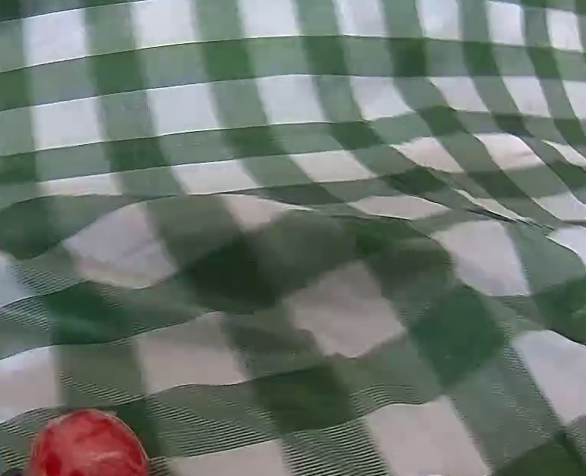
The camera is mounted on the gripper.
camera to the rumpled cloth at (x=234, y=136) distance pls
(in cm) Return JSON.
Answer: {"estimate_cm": 30.0}
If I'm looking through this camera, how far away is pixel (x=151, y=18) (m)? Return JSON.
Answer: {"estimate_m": 0.304}
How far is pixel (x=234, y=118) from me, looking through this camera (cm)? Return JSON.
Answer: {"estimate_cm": 30.9}
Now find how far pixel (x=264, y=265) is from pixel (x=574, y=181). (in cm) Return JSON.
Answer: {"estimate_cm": 21.2}
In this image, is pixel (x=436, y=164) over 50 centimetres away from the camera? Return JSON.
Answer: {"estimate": false}
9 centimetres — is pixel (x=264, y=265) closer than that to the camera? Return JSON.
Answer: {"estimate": false}
